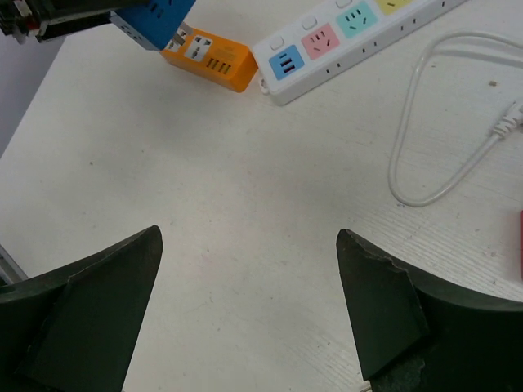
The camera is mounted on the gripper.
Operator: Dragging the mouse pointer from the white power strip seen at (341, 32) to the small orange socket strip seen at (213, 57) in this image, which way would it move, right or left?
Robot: left
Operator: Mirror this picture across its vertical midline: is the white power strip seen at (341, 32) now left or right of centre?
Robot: left
